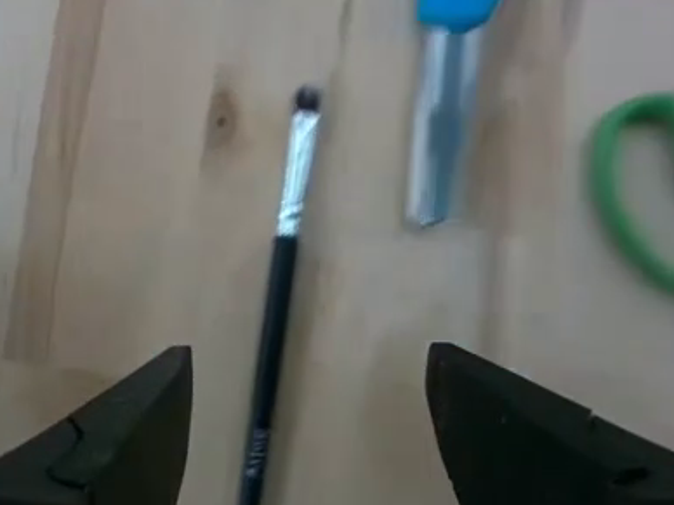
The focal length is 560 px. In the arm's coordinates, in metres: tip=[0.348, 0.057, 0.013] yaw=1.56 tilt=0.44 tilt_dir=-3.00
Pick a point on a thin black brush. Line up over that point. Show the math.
Thin black brush: pixel (287, 247)
Where the gripper would land: (309, 357)
Offset right in the picture ≈ -0.005 m
Offset up in the picture ≈ 0.027 m
Picture right, in the arm's axes = (cos(yaw), sin(yaw)) = (cos(1.56), sin(1.56)) = (0.011, 1.000)
Picture up, in the arm's axes = (-sin(yaw), cos(yaw)) = (-1.000, 0.011)
Move = offset right * picture right + offset up * picture up = -0.005 * (0.011, 1.000) + 0.027 * (-1.000, 0.011) = (-0.027, -0.005) m
Target = tip + move = (0.348, 0.057) + (-0.027, -0.005) = (0.321, 0.052) m
Length of the move = sqrt((-0.027)^2 + (-0.005)^2) = 0.027 m
Lined up before the move (within 0.02 m)? 0.027 >= 0.02, so no
